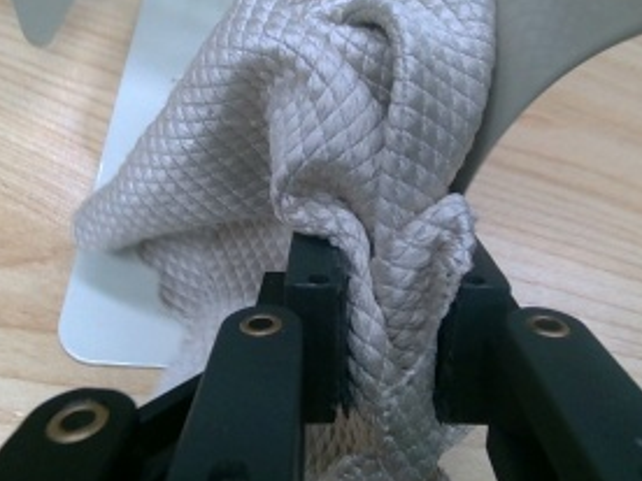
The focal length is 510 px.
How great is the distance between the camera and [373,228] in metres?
0.085

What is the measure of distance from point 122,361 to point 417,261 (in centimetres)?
8.1

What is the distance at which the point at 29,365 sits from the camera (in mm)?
122

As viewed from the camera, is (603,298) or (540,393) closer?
(540,393)

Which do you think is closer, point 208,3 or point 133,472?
point 133,472

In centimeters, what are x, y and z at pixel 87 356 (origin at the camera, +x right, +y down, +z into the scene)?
(-5.6, 2.8, 12.4)

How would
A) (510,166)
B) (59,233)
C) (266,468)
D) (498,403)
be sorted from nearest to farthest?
(266,468) → (498,403) → (59,233) → (510,166)

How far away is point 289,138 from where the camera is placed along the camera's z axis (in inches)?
3.39

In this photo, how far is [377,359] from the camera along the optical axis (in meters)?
0.081

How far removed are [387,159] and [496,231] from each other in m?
0.079

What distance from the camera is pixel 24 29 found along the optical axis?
0.532 feet

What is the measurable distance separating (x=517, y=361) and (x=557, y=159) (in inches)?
4.52

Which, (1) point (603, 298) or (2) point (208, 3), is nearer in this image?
(1) point (603, 298)

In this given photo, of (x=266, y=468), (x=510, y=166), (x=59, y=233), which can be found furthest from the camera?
(x=510, y=166)

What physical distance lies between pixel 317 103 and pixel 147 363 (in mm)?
77

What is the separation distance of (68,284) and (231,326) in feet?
0.258

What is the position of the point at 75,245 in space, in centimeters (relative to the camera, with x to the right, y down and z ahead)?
(-6.4, 0.1, 13.4)

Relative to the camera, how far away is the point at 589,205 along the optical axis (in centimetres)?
15.5

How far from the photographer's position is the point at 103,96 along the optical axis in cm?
15.4

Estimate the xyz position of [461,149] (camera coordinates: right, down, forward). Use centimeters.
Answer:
(2.4, -1.5, 8.3)

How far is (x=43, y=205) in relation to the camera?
138 mm

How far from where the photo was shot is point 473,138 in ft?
0.277
